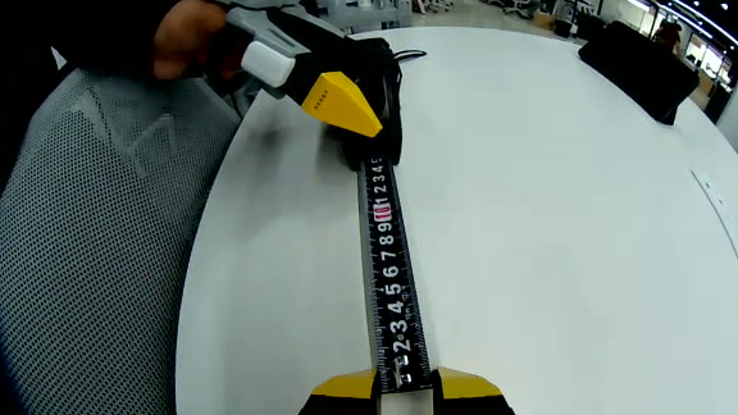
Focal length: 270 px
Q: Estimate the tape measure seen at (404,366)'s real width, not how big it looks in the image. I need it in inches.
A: Around 0.9 inches, I'd say.
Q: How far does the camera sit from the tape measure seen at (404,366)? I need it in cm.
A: Somewhere near 11.5 centimeters.
